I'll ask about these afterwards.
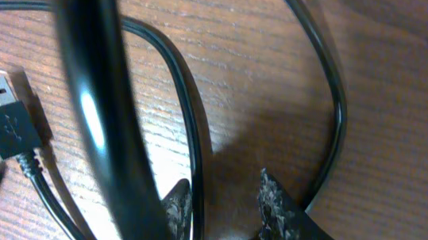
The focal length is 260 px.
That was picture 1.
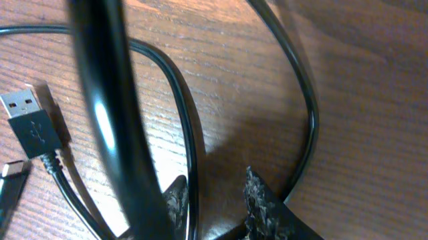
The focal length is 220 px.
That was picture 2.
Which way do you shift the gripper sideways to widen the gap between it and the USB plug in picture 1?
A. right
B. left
A
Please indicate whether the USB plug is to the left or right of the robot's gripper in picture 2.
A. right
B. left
B
